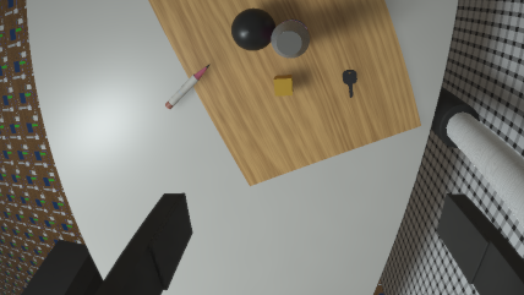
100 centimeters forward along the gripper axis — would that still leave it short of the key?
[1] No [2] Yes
[1]
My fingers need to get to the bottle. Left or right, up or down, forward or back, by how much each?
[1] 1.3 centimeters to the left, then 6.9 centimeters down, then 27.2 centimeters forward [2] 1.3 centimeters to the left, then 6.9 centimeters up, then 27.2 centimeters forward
[2]
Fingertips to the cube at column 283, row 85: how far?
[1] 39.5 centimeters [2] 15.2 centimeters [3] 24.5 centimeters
[1]
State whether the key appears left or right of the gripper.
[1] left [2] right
[2]
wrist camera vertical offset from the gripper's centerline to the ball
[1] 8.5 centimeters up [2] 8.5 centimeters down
[1]
